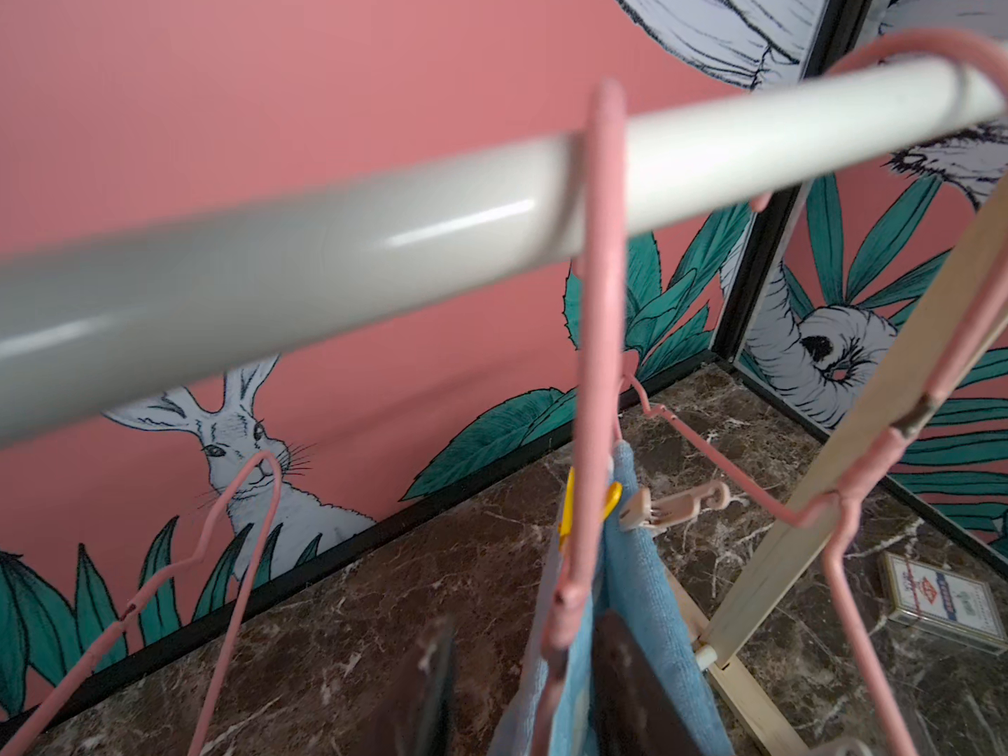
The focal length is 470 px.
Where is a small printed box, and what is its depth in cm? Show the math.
Position in the image: (941, 603)
Opposite edges: (935, 633), (954, 575)
Apparent span = sqrt((954 - 935)**2 + (633 - 575)**2) = 61 px
True span ~ 6.0 cm
Distance = focal length * true span / apparent span = 470 * 6.0 / 61 = 46.2 cm
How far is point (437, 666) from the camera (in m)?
0.08
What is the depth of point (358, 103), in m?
0.32
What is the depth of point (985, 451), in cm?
52.5
